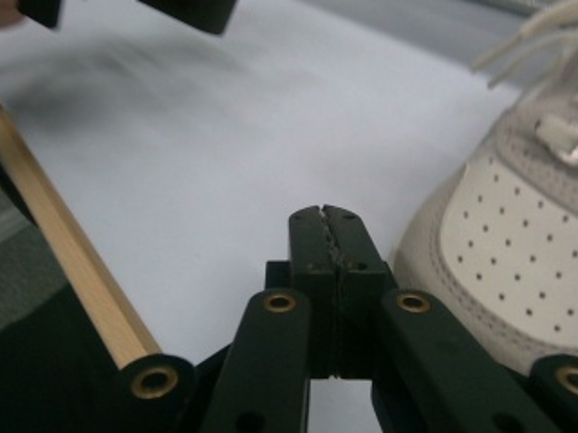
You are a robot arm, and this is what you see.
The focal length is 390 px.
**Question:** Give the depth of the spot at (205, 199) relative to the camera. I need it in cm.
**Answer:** Roughly 17.4 centimeters from the viewpoint.

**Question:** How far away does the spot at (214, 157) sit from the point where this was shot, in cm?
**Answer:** That's 18.9 centimeters.

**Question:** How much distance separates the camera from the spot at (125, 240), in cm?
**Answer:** 16.6 centimeters from the camera.

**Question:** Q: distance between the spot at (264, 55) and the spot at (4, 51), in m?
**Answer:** It comes to 0.201 meters.

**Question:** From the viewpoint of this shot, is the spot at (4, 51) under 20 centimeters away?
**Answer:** no

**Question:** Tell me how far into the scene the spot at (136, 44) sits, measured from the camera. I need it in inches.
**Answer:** Maybe 10.4 inches.

